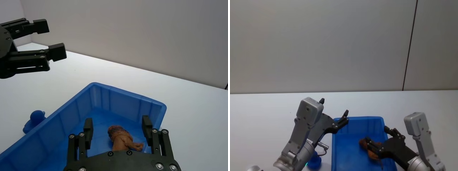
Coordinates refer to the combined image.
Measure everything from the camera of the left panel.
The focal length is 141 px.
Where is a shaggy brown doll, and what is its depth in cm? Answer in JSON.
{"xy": [121, 137], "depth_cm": 25.3}
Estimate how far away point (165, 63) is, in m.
0.505
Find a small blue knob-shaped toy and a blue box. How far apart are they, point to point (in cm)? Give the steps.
Small blue knob-shaped toy: pixel (35, 118), depth ≈ 29.3 cm
Blue box: pixel (121, 103), depth ≈ 32.1 cm
Gap across the image ≈ 18.4 cm
Depth gap = 32.1 − 29.3 = 2.8 cm
Straight-line distance = √(gap across the image² + depth gap²) = √(18.4² + 2.8²) = 18.6 cm
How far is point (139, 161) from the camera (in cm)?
10.4
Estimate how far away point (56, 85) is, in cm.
45.9
